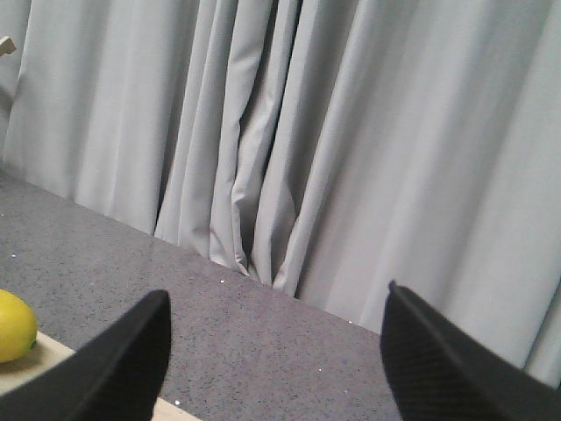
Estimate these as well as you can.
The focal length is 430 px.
Lateral shift needed to align the end effector with the wooden board at (49, 351)? Tell me briefly.
Approximately 23.2 cm to the left.

how far to strafe and how far to raise or lower to aim at the lemon
Tell me briefly.
23.7 cm to the left and 16.9 cm down should do it.

What's the approach distance from the fingertips to the wooden board at (49, 351)? Tell me briefly.
That'd be 25.9 cm.

